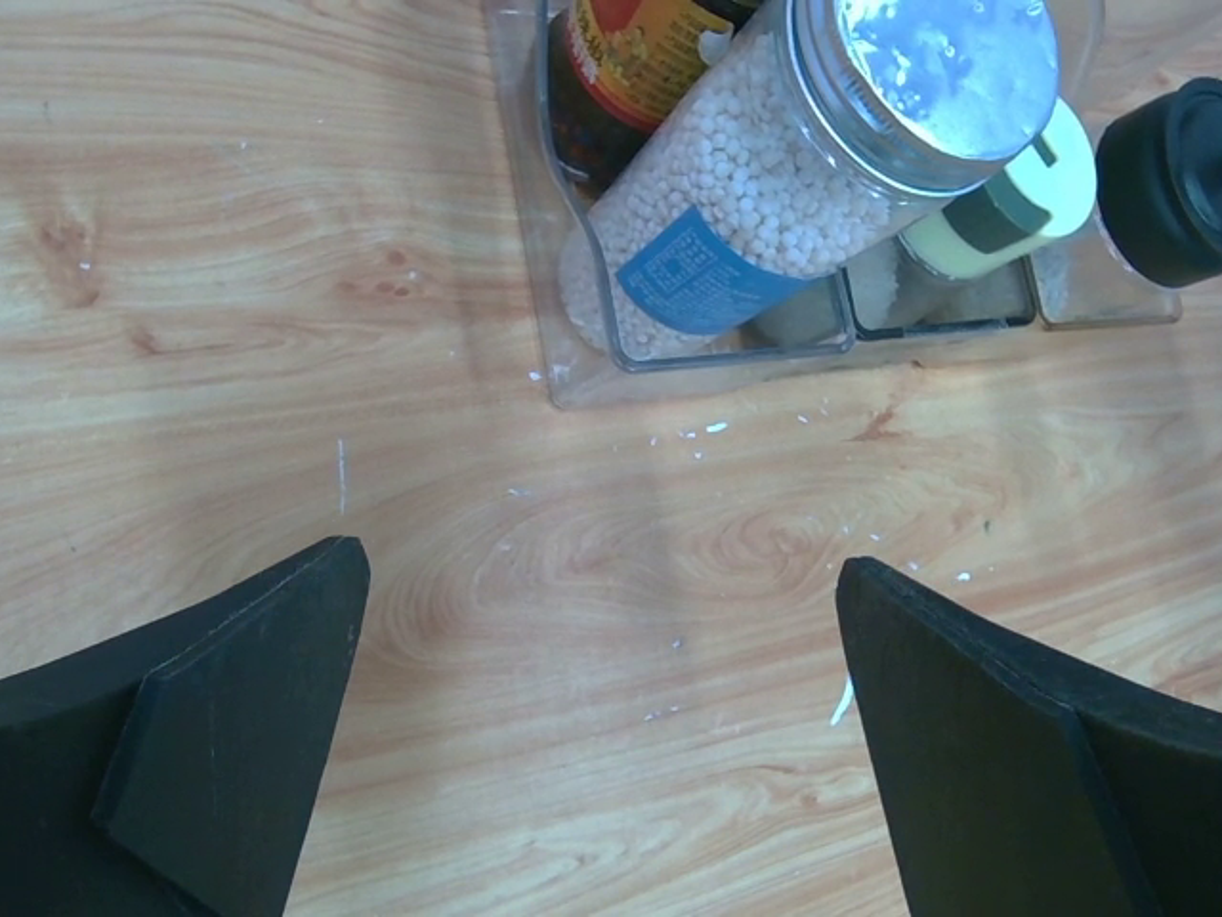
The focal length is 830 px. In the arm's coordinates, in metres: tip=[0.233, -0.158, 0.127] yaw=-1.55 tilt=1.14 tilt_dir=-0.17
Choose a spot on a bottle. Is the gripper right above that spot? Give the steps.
Bottle: pixel (636, 48)
Going straight down, the gripper lands at: (460, 604)
Gap right in the picture ≈ 0.023 m
Gap up in the picture ≈ 0.147 m
Picture right, in the arm's axes = (cos(yaw), sin(yaw)) = (cos(-1.55), sin(-1.55)) = (0.021, -1.000)
Picture up, in the arm's axes = (-sin(yaw), cos(yaw)) = (1.000, 0.021)
Move = gap right × picture right + gap up × picture up = 0.023 × (0.021, -1.000) + 0.147 × (1.000, 0.021) = (0.147, -0.020) m
New position = tip + move = (0.233, -0.158) + (0.147, -0.020) = (0.380, -0.178) m
Distance to move = √(0.147² + (-0.020)²) = 0.148 m
Lined up (within 0.02 m)? 0.148 ≥ 0.02, so no
